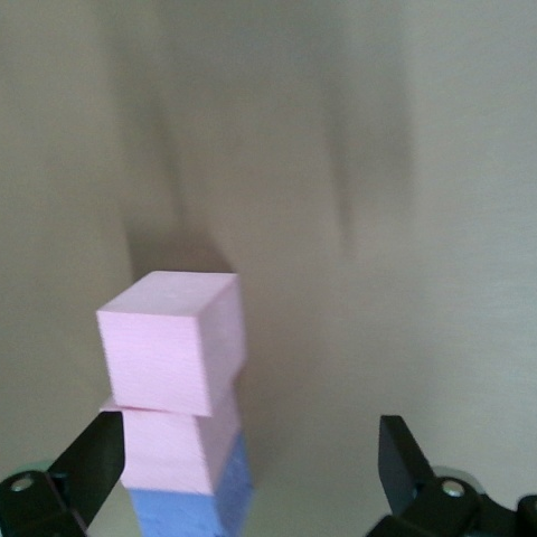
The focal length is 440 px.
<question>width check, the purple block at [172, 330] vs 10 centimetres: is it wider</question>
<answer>No</answer>
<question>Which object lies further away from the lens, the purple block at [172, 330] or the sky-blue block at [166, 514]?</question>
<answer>The sky-blue block</answer>
